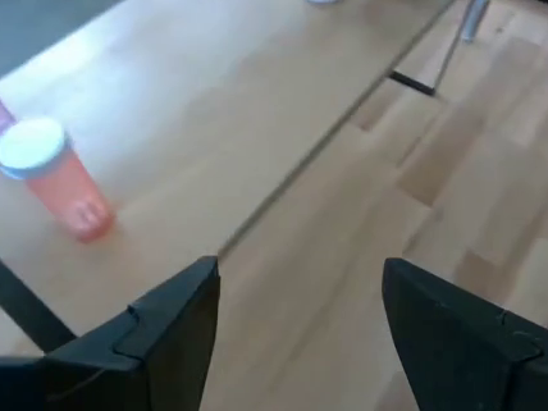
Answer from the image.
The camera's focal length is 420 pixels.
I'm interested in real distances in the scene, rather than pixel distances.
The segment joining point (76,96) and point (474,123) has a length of 380 millimetres.
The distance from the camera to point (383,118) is 442 millimetres.
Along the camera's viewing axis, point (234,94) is 257 millimetres out.
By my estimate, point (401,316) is 96 millimetres from the camera.
